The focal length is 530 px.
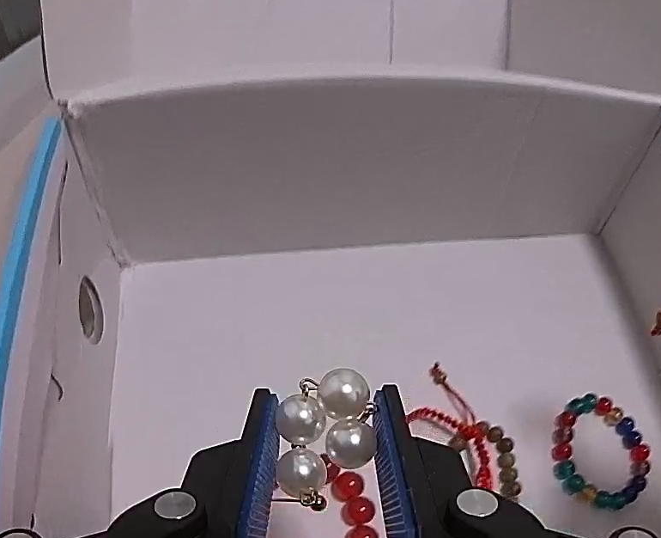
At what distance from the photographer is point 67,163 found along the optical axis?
219 millimetres

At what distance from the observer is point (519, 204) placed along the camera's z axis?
0.315 metres

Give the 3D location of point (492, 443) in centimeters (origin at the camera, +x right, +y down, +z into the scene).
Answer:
(8.4, 9.0, 25.4)

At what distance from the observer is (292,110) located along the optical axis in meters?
0.240

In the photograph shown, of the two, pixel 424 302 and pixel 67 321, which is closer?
pixel 67 321

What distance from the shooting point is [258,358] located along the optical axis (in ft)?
0.910

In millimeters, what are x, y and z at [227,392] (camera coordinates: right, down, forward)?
(-53, 64, 265)

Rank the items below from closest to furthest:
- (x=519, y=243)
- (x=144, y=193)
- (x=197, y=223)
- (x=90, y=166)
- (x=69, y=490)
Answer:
(x=69, y=490), (x=90, y=166), (x=144, y=193), (x=197, y=223), (x=519, y=243)

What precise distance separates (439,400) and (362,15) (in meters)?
0.338

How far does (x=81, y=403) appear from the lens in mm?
212

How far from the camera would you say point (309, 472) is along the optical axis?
11.1 centimetres

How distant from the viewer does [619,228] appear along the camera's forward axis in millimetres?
325

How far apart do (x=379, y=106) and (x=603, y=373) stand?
0.661ft

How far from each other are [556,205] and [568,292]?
0.057 metres

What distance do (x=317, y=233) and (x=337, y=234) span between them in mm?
13

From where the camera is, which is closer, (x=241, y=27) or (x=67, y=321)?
(x=67, y=321)

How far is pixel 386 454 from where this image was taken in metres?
0.096

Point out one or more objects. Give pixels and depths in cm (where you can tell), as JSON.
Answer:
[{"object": "white box", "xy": [328, 163], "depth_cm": 27.0}, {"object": "pearl bracelet", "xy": [318, 430]}, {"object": "multicolored bead bracelet", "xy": [602, 447]}]
